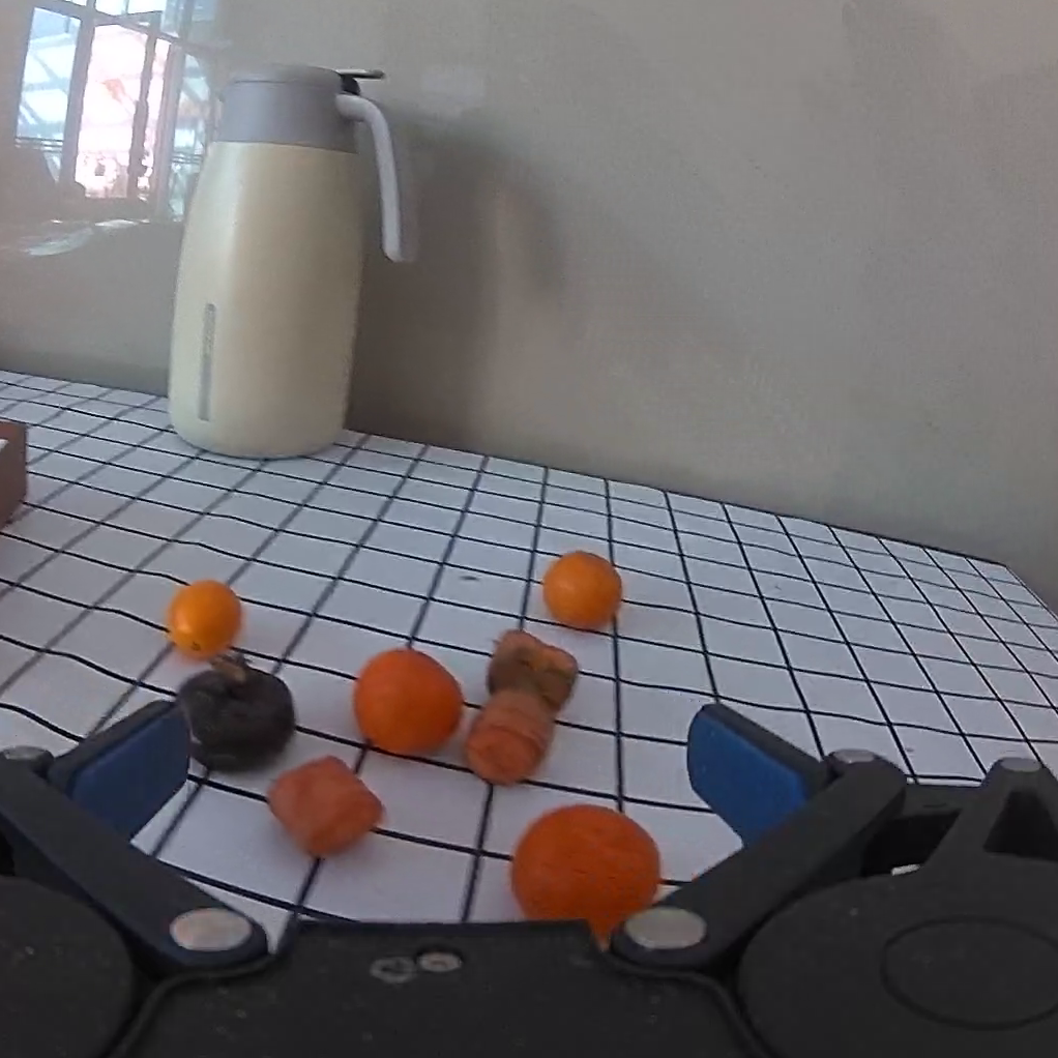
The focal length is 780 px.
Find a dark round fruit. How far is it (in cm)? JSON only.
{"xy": [235, 716], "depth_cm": 25.0}
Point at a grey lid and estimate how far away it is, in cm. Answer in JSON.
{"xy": [286, 113], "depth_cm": 45.1}
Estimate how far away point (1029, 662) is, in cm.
40.2
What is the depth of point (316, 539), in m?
0.436
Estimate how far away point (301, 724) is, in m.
0.286
